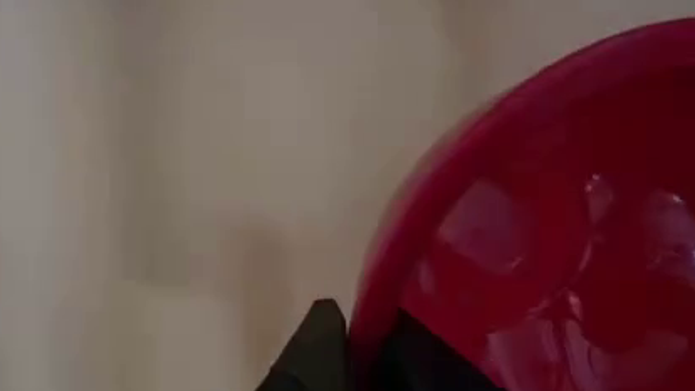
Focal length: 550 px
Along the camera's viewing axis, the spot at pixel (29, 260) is 9 inches out.
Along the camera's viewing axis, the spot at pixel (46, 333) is 9 inches out.
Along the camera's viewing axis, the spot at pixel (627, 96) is 5 inches out.
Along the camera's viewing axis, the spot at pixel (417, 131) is 8 inches out.
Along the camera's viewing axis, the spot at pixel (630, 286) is 5 inches out.
